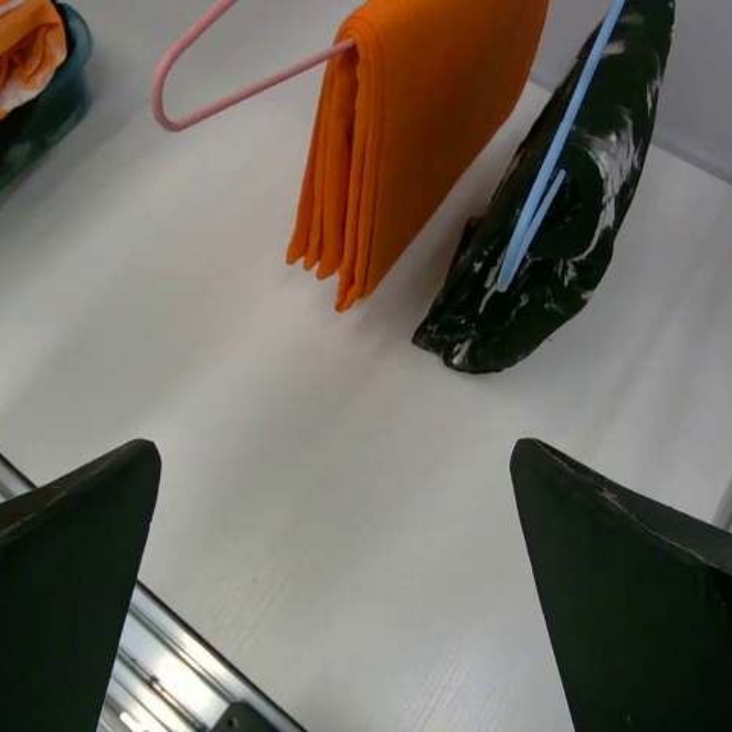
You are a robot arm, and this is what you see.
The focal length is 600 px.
### which way should the gripper go, right or left, to line up with the orange fabric at (429,84)?
right

### Tell me if the black white-speckled garment at (482,328) is on the left or right side of the fingertips as seen in the image.
right

### In the image, is the black white-speckled garment at (482,328) up or down from the orange fabric at (429,84)?
down

